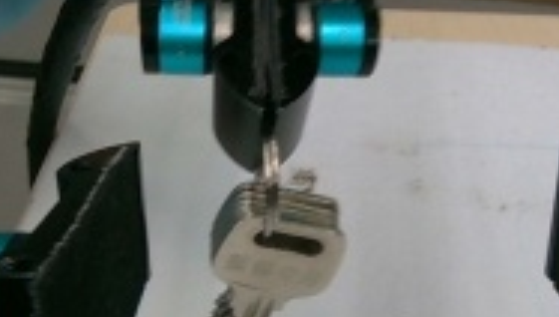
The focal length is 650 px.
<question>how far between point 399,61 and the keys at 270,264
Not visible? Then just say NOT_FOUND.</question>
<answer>43.2 centimetres</answer>
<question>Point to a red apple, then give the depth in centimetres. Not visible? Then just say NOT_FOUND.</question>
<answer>NOT_FOUND</answer>
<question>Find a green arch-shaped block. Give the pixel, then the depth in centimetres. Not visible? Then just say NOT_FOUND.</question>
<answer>NOT_FOUND</answer>
